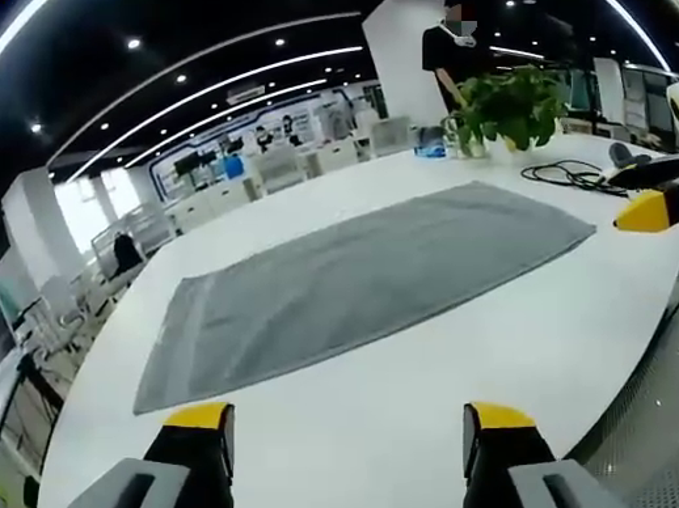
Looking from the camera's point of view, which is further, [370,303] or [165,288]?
[165,288]

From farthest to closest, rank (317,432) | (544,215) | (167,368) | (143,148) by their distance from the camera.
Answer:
(143,148), (544,215), (167,368), (317,432)

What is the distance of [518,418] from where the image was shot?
7.4 cm

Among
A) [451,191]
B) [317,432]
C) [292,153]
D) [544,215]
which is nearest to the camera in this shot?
[317,432]

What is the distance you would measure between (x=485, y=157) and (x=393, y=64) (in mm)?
3112

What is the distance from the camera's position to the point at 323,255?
18.12 inches

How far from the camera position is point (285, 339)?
299mm

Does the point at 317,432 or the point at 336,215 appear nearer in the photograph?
the point at 317,432

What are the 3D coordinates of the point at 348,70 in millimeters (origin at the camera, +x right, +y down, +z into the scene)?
(110, -4384, 5546)

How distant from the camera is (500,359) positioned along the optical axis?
0.192 m

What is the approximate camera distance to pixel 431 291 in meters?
0.300

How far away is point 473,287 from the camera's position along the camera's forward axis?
11.12 inches

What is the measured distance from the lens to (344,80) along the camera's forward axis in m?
5.753

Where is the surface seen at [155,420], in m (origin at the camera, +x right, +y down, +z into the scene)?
(-0.220, 0.183, 0.225)

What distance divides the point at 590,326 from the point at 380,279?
0.839 ft

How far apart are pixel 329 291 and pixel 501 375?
0.772ft

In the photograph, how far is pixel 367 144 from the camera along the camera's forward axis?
2.876m

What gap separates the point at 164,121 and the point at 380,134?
16.915 feet

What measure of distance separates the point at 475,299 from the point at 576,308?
4.54 inches

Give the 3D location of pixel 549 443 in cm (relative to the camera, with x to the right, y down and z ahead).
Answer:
(14.0, 12.4, 11.2)

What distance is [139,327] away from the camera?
1.450 feet

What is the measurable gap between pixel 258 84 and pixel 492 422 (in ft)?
22.513

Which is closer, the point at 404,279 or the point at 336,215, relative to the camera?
the point at 404,279
